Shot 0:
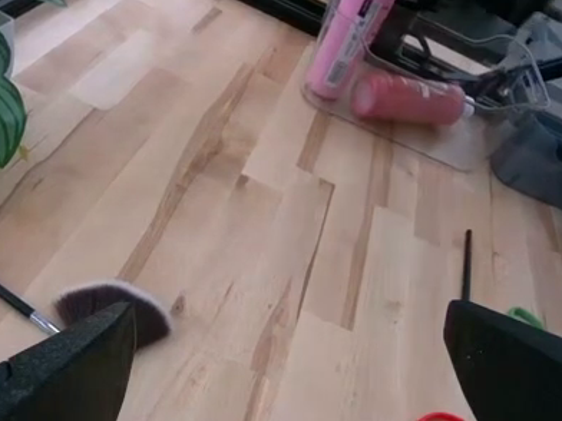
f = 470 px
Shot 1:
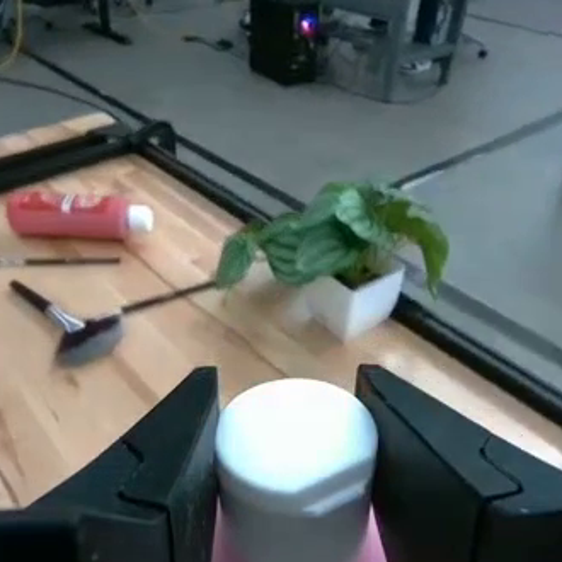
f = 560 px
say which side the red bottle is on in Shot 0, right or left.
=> right
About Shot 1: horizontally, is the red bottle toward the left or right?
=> left
